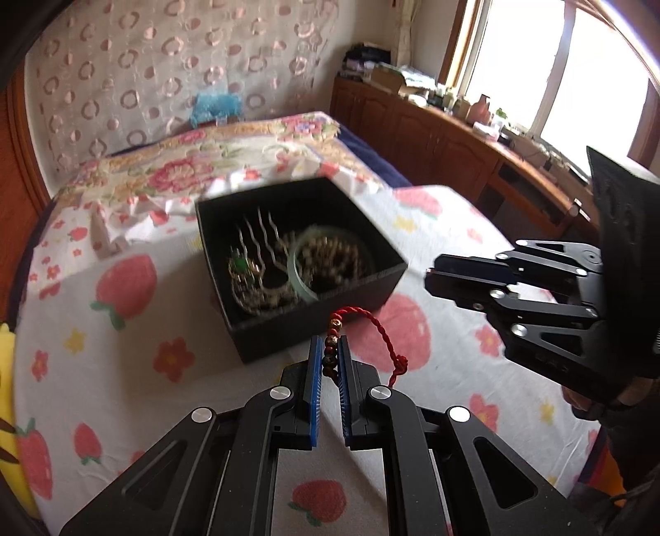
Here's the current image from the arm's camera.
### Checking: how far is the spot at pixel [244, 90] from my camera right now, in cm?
141.6cm

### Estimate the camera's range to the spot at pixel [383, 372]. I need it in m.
0.181m

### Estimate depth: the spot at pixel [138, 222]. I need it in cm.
54.9cm

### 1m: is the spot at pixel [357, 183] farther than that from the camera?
No

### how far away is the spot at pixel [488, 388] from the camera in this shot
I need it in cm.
18.1cm

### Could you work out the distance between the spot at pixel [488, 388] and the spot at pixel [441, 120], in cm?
142.9cm

